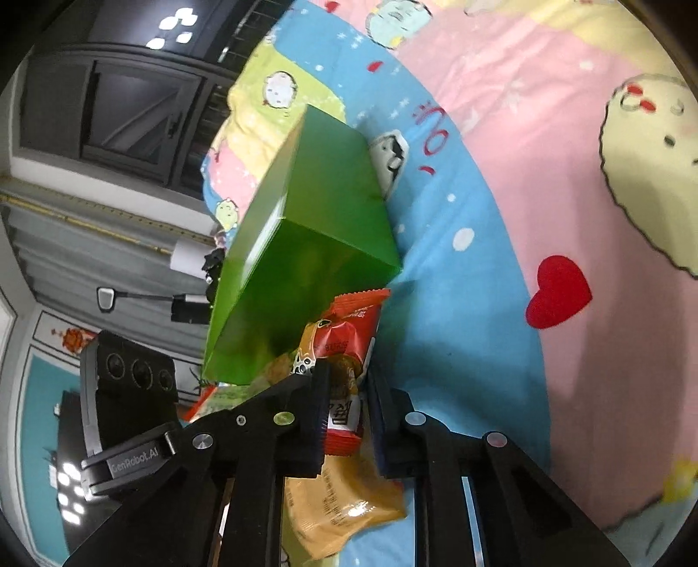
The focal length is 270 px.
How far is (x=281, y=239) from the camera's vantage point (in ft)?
0.385

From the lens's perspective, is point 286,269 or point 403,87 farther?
point 403,87

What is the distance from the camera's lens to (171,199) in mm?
1103

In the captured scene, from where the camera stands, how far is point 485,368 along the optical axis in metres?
0.090

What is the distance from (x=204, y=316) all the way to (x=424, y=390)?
4.677 feet

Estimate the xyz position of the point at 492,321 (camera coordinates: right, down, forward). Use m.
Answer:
(0.056, 0.009, 0.093)

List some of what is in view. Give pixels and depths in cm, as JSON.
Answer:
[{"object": "box", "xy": [301, 244], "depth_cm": 12.2}, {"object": "colourful cartoon cloth", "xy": [545, 175], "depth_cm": 8.0}, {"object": "orange packet", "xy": [345, 502], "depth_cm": 8.4}]

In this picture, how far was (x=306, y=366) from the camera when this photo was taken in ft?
0.408

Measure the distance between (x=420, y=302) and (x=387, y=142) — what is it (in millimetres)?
156

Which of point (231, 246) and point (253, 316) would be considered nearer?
point (253, 316)

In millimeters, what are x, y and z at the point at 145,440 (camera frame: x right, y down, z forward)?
(-82, 58, 75)

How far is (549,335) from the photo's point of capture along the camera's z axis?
71 mm

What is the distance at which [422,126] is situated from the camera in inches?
6.49

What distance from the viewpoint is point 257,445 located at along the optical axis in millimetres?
64

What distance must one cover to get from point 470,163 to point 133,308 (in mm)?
2183

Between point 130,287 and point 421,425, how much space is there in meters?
1.952

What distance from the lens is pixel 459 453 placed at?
64 millimetres

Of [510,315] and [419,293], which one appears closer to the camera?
[510,315]
